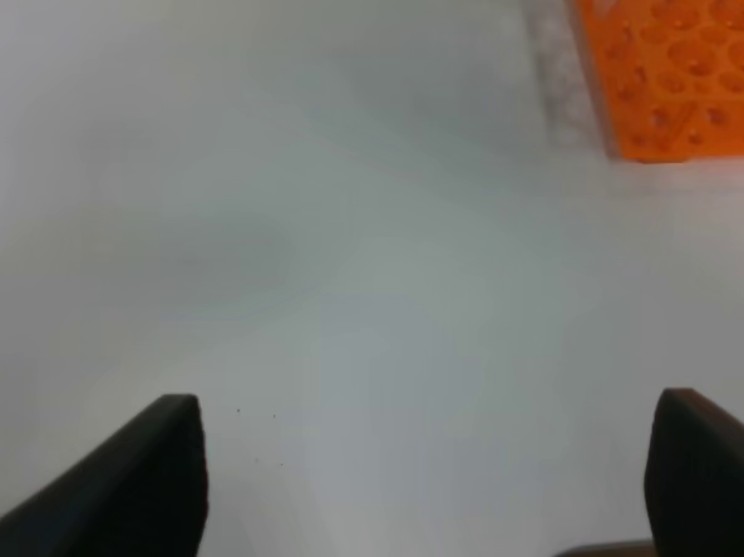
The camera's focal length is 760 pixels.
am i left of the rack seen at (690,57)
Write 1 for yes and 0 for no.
1

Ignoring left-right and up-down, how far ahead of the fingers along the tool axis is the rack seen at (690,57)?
33.0cm.

